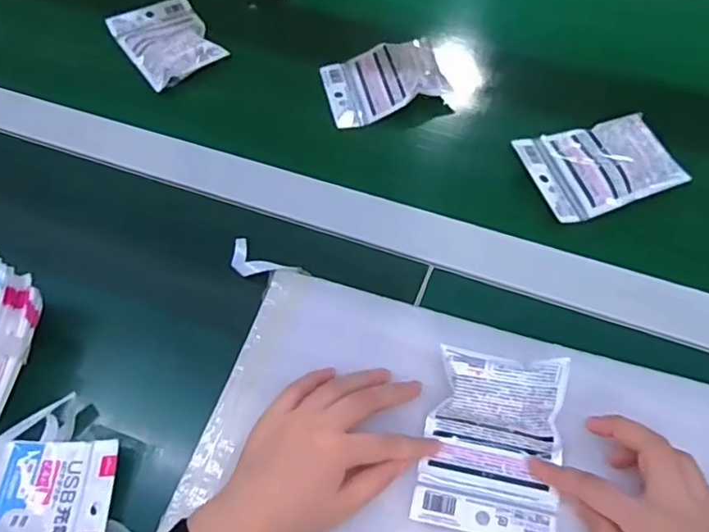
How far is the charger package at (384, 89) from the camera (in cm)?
64.8
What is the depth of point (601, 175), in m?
0.55
